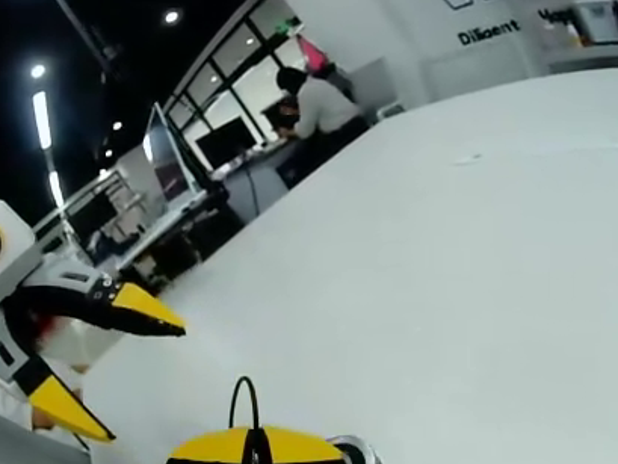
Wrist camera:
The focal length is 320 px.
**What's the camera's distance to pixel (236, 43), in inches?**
About 133.0 inches.

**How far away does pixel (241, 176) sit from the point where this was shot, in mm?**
Roughly 2179 millimetres.

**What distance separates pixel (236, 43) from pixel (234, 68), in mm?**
360 millimetres

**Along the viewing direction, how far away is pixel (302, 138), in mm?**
Maybe 2121 millimetres.

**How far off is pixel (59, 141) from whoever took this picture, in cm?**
Its depth is about 295.9 centimetres.

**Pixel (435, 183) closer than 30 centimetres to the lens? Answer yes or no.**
no

